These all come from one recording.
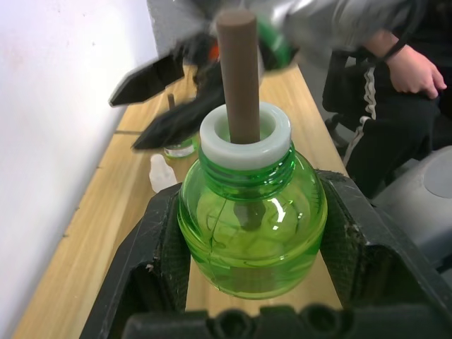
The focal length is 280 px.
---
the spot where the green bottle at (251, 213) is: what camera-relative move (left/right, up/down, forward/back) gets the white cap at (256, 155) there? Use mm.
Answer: 0 millimetres to the left; 14 millimetres down; 8 millimetres forward
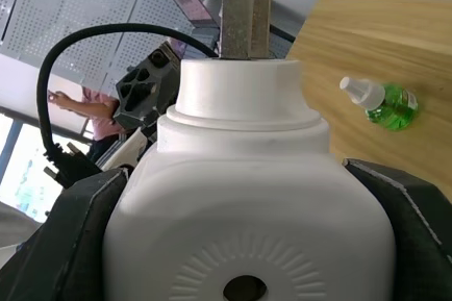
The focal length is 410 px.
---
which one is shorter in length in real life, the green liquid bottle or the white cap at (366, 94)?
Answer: the white cap
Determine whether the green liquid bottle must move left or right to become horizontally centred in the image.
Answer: left
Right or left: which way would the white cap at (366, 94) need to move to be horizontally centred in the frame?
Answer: left
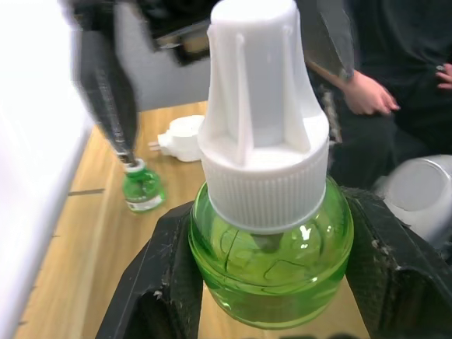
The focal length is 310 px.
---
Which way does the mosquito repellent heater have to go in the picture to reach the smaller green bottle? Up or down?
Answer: down
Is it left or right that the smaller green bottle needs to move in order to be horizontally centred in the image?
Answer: right
